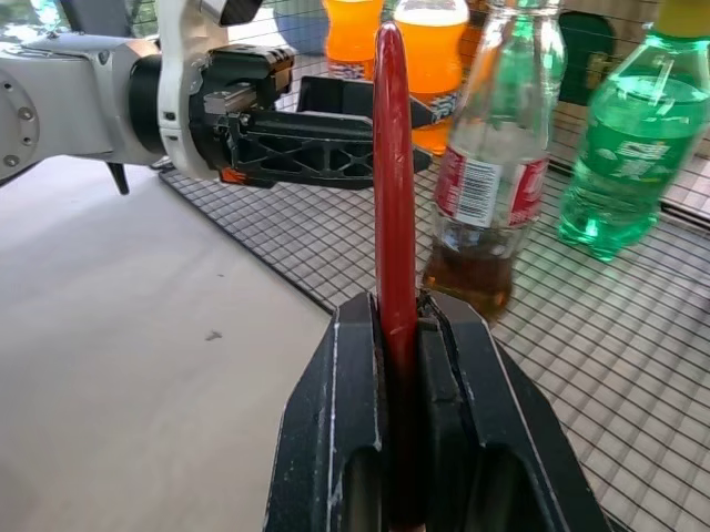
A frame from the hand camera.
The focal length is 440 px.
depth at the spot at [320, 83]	229 millimetres
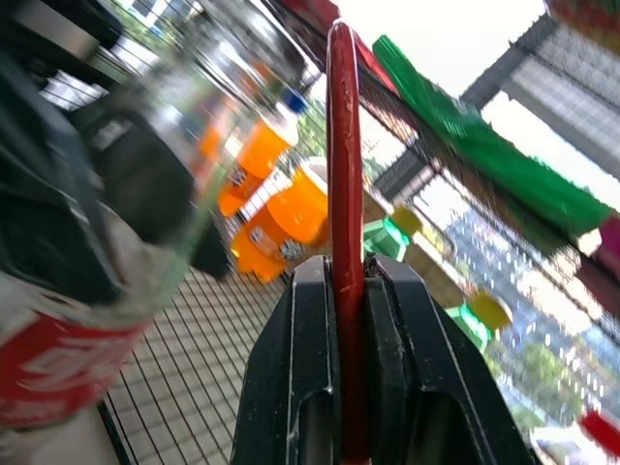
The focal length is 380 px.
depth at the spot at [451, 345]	63 millimetres
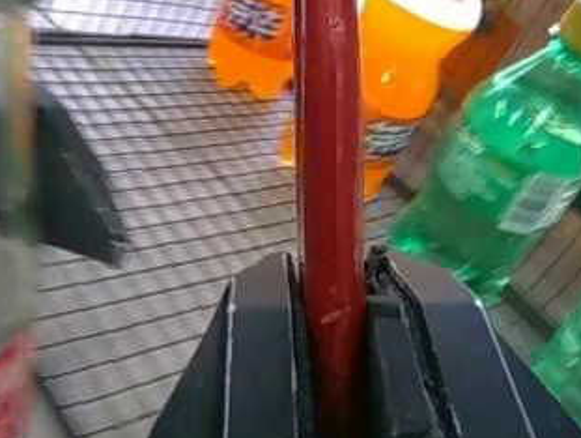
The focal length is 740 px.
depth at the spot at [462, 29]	334 millimetres
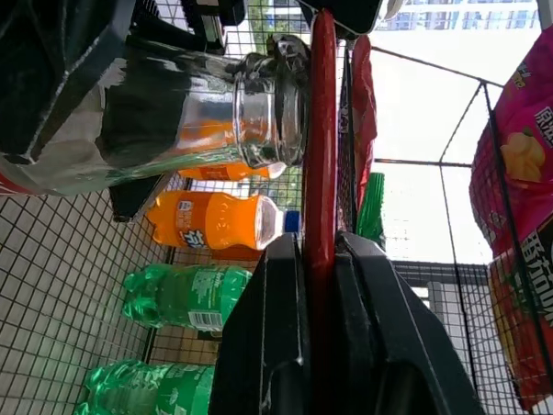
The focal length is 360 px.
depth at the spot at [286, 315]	62 millimetres
